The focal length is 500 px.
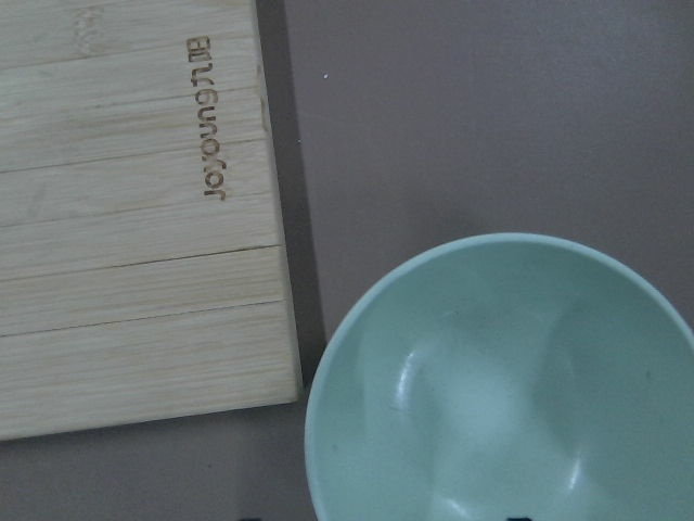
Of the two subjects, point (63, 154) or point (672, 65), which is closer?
point (63, 154)

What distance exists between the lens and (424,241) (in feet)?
0.726

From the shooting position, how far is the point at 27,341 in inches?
7.93

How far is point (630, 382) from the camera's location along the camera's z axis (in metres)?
0.186

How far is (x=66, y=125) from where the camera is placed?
0.207 metres

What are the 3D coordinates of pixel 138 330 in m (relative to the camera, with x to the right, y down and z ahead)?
(-0.084, 0.027, 0.202)

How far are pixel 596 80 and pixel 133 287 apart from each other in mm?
219

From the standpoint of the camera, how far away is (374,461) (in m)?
0.193

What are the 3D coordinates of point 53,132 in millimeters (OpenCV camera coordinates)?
(-121, -54, 207)

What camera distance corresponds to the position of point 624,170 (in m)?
0.223

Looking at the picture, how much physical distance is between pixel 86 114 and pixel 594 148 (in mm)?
219

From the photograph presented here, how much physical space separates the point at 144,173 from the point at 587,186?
19.0 centimetres

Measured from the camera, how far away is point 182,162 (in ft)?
0.676

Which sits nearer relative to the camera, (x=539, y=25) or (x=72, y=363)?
(x=72, y=363)

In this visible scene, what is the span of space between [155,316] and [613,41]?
23.3 cm

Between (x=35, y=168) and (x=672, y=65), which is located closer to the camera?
(x=35, y=168)

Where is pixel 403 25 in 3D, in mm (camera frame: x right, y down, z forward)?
(25, -107, 227)

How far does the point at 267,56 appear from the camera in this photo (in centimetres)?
22.6

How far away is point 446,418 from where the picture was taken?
0.209m

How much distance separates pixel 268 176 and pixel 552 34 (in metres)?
0.144

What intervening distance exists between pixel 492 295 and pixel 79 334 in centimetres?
16.5
